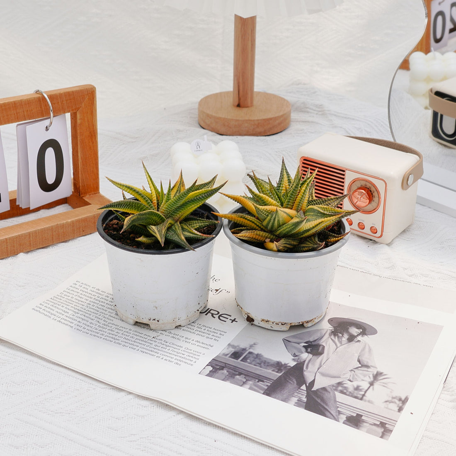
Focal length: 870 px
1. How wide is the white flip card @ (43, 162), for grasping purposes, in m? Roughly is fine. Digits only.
0.04
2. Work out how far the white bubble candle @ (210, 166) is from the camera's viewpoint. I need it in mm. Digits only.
711
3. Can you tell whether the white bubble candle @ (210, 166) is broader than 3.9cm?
Yep
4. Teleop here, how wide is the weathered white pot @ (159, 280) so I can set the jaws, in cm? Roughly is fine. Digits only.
9
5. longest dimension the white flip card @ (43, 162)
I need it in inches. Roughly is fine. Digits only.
3
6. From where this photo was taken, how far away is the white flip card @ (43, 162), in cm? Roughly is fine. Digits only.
69
